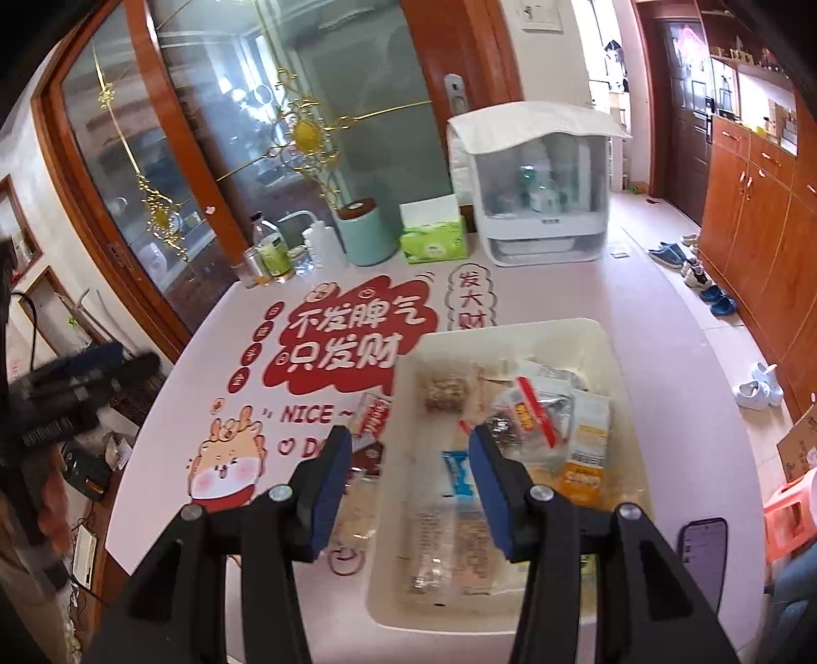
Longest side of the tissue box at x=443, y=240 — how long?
13.3 centimeters

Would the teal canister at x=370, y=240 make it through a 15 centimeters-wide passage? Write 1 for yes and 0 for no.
1

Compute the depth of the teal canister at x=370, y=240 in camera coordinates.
64.9 centimeters

